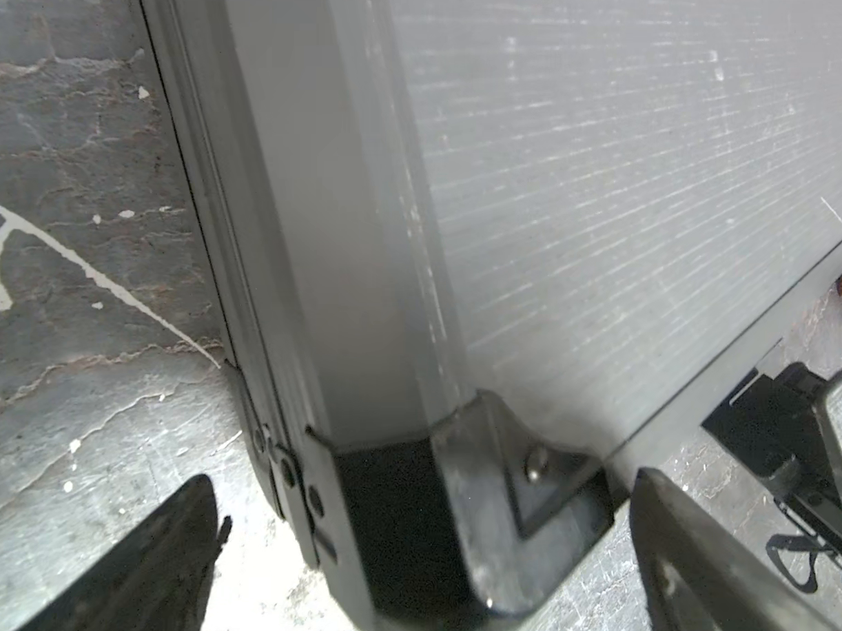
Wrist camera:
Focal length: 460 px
The image puts the case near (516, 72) at a depth of 84 millimetres.
Lining up the fingers on the case means moving them 17 millimetres to the right and 77 millimetres up.
